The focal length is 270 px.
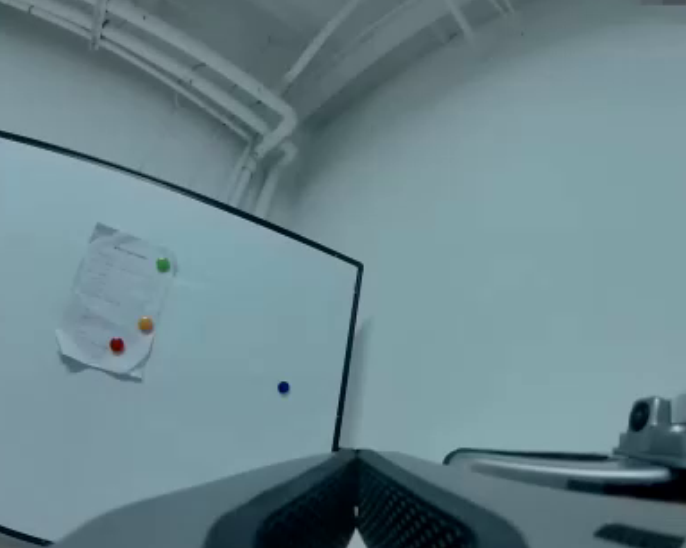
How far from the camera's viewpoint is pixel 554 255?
645 mm

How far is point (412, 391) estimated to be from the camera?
2.548 feet

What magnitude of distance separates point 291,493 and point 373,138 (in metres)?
1.81

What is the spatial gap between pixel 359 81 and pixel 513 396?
91.35 inches

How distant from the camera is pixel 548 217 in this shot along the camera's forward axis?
2.285 feet

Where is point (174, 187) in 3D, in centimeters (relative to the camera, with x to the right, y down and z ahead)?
(-42.9, -23.4, 63.3)

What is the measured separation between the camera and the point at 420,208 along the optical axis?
109.7 cm

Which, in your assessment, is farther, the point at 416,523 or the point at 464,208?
the point at 464,208

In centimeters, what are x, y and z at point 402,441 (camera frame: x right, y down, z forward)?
(18.3, 51.4, 72.1)

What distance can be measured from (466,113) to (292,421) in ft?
4.67

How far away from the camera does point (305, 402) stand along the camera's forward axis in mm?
644

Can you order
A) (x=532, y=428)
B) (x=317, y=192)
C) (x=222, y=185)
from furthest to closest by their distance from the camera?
(x=317, y=192) > (x=222, y=185) > (x=532, y=428)

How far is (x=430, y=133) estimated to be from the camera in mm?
1250

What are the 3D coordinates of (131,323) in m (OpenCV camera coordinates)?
(-0.455, 0.092, 0.491)

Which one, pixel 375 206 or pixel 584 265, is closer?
pixel 584 265

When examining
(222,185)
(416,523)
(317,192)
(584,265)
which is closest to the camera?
(416,523)

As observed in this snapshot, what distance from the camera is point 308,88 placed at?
1.95 metres

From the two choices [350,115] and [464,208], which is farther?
[350,115]

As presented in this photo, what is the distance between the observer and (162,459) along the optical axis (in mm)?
424

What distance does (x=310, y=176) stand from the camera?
203.6 cm

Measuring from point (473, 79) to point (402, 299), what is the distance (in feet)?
4.02

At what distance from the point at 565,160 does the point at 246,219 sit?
100.5 cm

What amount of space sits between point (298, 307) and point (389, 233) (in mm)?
608
